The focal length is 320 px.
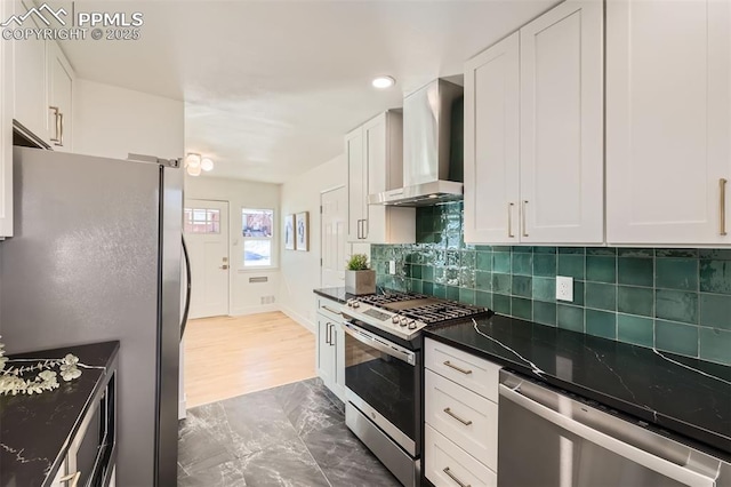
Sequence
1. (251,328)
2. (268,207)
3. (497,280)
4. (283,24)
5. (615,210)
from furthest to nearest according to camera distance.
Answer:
(268,207) > (251,328) > (497,280) > (283,24) > (615,210)

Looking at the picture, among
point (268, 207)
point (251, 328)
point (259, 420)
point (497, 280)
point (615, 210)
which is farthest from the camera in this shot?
point (268, 207)

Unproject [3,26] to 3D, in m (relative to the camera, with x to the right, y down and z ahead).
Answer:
(-1.27, -0.76, 1.11)

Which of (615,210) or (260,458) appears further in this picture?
(260,458)

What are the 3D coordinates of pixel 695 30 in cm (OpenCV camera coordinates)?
(107, -69, 103)

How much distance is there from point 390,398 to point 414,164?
5.07 ft

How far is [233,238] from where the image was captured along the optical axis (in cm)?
565

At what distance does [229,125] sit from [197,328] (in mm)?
3374

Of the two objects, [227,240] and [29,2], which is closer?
[29,2]

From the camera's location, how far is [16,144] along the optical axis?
1525 millimetres

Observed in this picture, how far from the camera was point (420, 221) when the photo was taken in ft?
8.70

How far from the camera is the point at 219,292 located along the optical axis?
5.60 m

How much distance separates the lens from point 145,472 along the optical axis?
1425mm

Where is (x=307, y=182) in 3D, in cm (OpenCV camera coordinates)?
(-91, -96, 498)

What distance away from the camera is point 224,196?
5543 mm

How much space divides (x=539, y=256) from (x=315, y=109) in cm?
195

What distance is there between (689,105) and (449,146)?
1240 millimetres

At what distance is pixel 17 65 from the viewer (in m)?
1.23

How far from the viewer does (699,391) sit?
100 cm

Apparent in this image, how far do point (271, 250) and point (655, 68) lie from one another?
5.74 m

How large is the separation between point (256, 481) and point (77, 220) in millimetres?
1695

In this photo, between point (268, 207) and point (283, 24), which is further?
point (268, 207)

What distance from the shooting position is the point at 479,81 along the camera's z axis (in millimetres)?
1777
